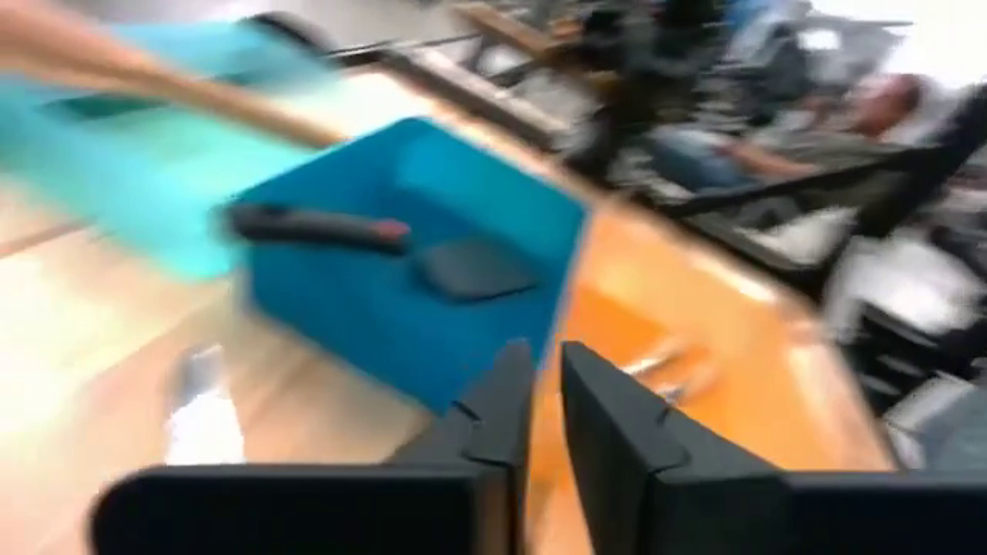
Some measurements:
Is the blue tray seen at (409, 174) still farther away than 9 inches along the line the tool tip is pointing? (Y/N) Y
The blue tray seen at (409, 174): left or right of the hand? left
